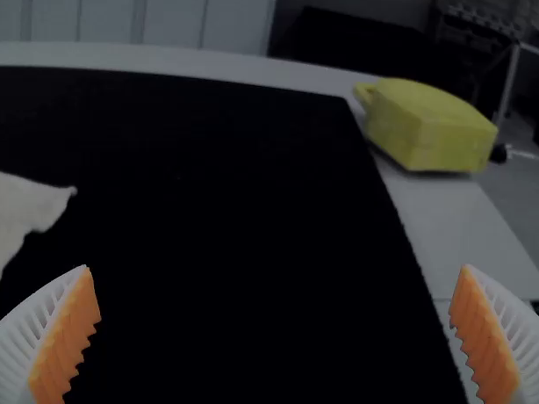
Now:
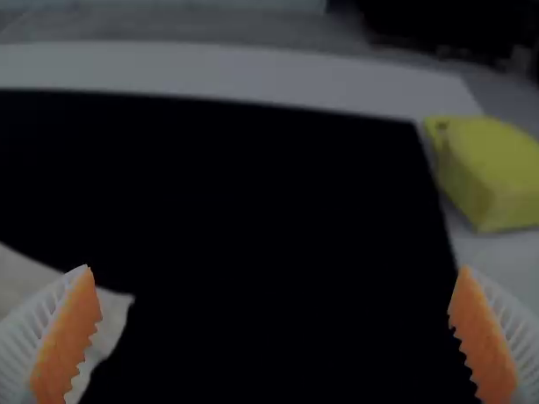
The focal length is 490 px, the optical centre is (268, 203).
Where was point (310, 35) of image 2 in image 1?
hidden
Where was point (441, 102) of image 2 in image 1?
hidden
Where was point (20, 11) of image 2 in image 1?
out of view
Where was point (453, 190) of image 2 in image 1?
[381, 136]
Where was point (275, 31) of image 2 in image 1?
hidden
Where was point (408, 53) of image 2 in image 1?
hidden
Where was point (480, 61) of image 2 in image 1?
hidden
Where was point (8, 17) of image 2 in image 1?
out of view
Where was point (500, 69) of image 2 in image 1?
hidden
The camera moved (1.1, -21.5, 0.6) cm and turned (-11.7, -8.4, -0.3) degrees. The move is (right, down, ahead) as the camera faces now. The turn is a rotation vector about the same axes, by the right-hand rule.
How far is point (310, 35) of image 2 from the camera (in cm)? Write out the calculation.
In image 1: hidden, so can't triangulate
Depth by eye: about 292.2 cm
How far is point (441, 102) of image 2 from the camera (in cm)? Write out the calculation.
In image 1: hidden, so can't triangulate
Depth by eye: about 89.6 cm
